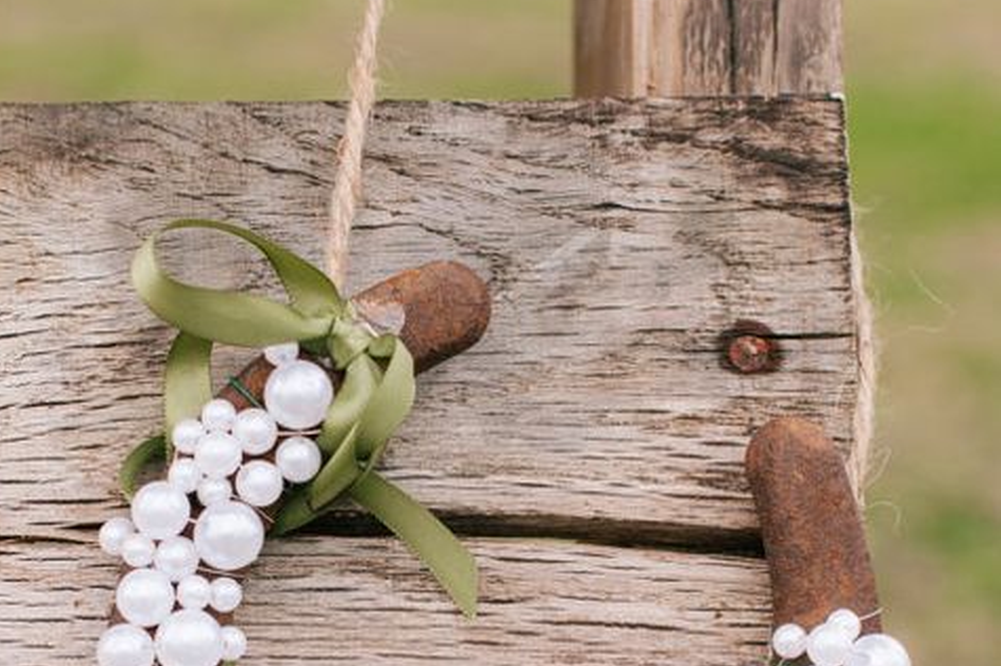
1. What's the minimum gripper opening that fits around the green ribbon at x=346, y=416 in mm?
around 49 millimeters
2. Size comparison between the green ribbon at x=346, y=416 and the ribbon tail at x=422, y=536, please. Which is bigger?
the green ribbon
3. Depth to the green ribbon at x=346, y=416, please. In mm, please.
around 461 millimeters
